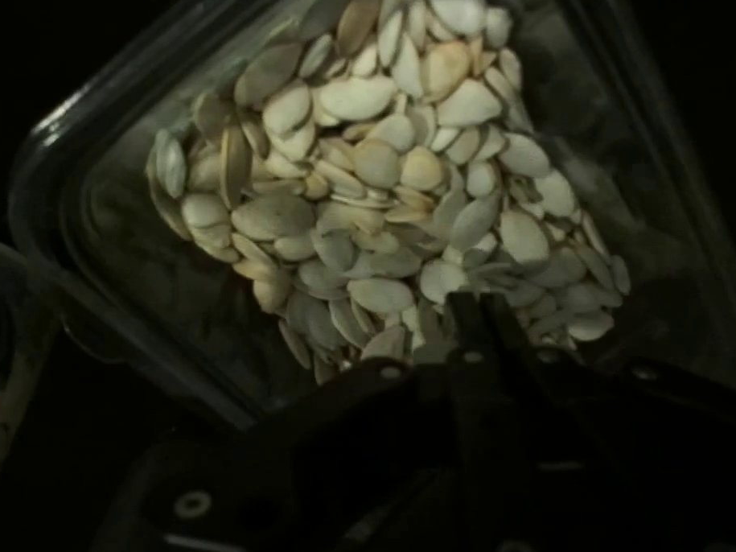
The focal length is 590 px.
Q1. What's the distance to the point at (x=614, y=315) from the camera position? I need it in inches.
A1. 8.0 in

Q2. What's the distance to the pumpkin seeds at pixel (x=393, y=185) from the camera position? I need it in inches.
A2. 6.7 in

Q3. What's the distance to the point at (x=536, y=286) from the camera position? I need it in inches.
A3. 7.6 in

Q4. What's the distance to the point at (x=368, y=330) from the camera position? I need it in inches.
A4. 7.6 in

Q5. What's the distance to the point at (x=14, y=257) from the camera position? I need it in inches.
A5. 7.9 in

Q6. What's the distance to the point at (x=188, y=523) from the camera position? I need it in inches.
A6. 3.2 in

